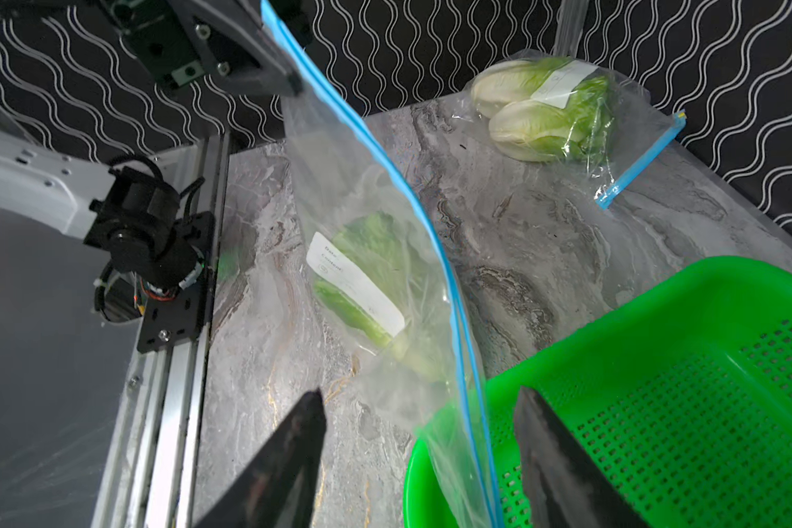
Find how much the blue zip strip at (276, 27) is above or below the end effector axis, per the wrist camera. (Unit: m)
up: 0.087 metres
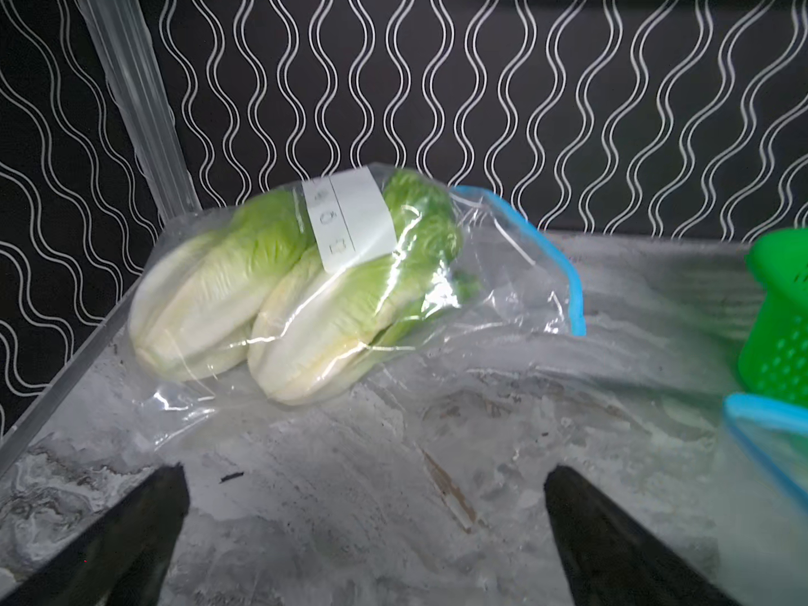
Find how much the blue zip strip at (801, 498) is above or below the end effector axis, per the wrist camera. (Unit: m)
down: 0.132 metres
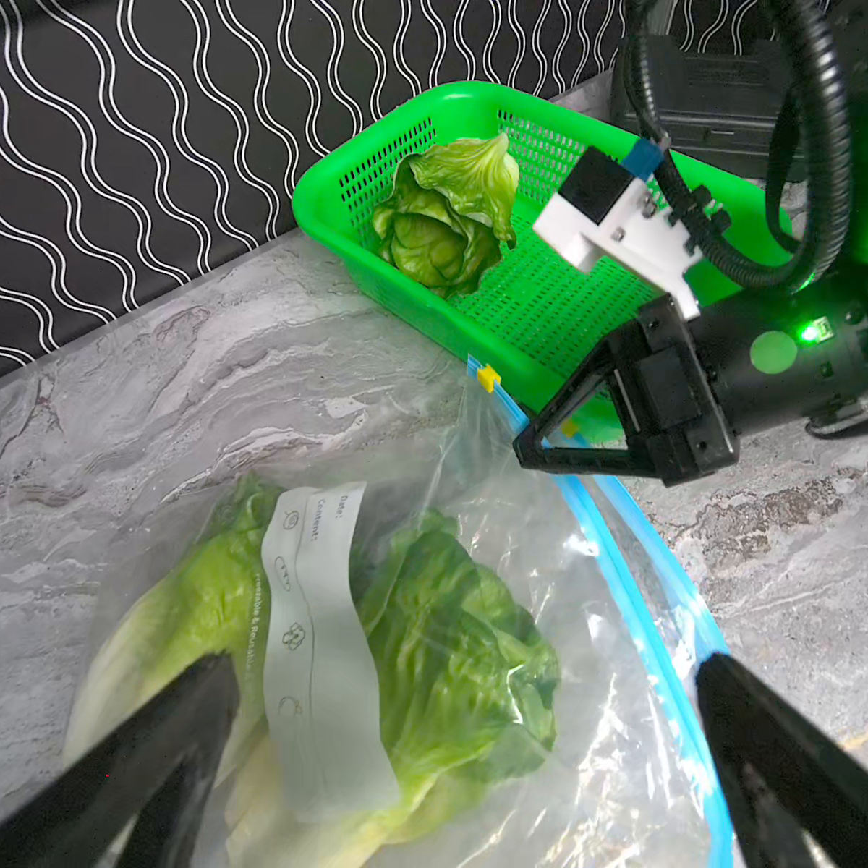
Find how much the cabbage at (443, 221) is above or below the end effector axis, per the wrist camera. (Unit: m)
up: 0.036 metres
